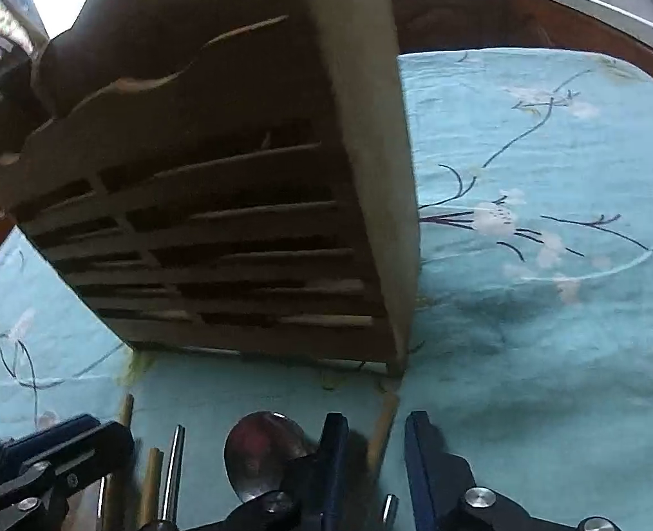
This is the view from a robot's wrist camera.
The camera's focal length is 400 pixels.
Question: quick q: the spot at pixel [112, 334] farther from cam than the spot at pixel [267, 255]? Yes or no?
Answer: Yes.

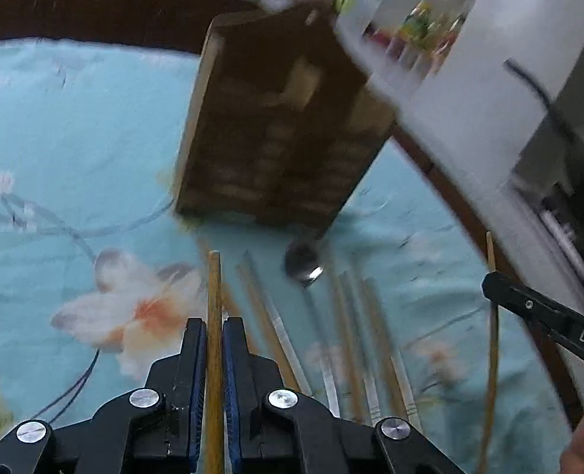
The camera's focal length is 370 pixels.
Question: quick q: the spot at pixel [455, 407] farther from cam than the spot at pixel [189, 310]? Yes or no?
Answer: Yes.

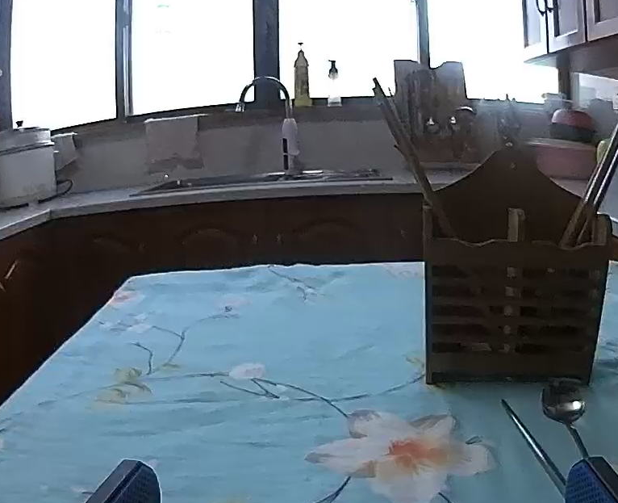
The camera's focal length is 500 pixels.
Question: quick q: the spot at pixel [22, 345] farther from cam than the spot at pixel [161, 261]? Yes or no?
Answer: No.

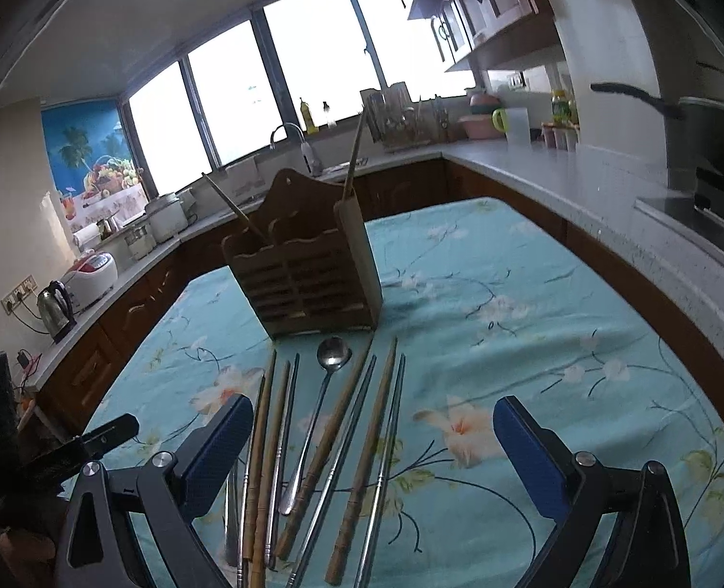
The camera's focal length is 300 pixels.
Question: quick q: the spot at pixel [475, 246] farther from cam than the spot at pixel [389, 405]? Yes or no?
Answer: Yes.

